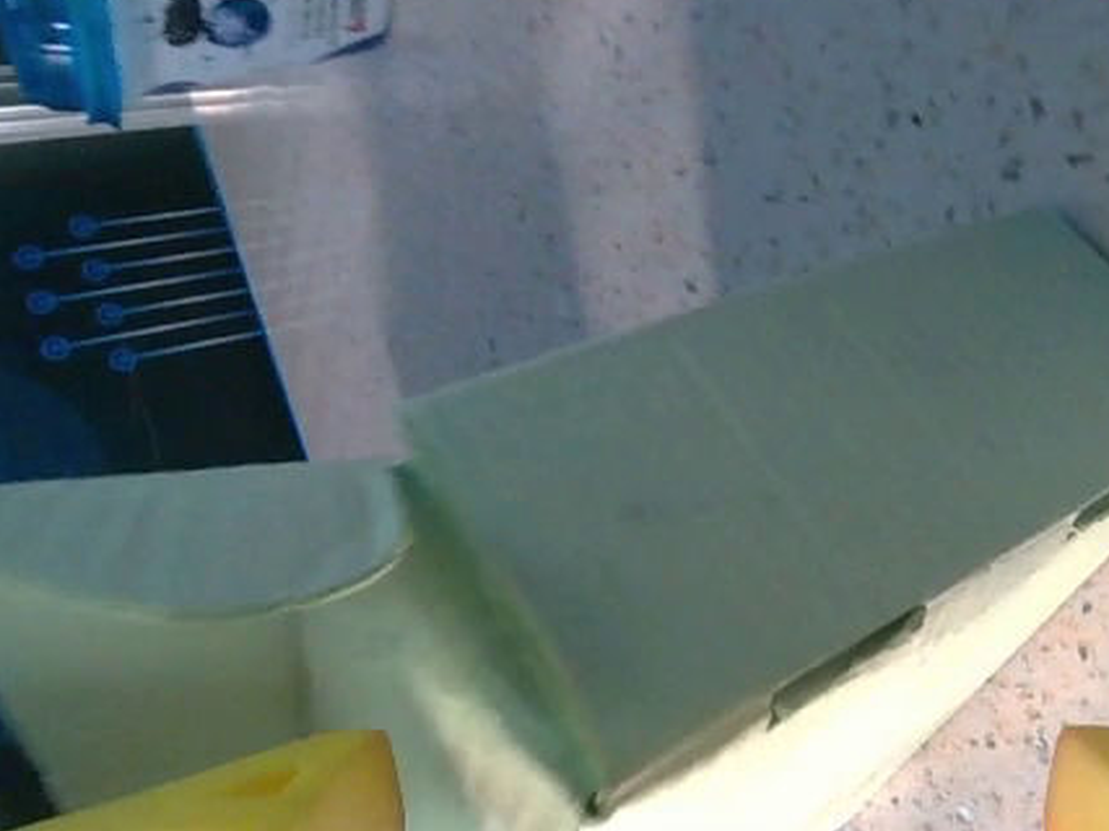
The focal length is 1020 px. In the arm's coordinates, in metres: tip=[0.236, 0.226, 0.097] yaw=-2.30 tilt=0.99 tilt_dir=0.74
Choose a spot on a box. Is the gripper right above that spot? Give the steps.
Box: at (679, 577)
Where the gripper would land: (722, 785)
Gap right in the image ≈ -0.008 m
Gap up in the image ≈ 0.018 m
Image right, in the arm's axes = (cos(yaw), sin(yaw)) = (cos(-2.30), sin(-2.30)) = (-0.666, -0.746)
Image up, in the arm's axes = (-sin(yaw), cos(yaw)) = (0.746, -0.666)
Move = gap right × image right + gap up × image up = -0.008 × (-0.666, -0.746) + 0.018 × (0.746, -0.666) = (0.019, -0.006) m
New position = tip + move = (0.236, 0.226) + (0.019, -0.006) = (0.255, 0.220) m
Length of the move = √(0.019² + (-0.006)²) = 0.01992 m
Lined up (within 0.02 m)? 0.01992 < 0.02, so yes
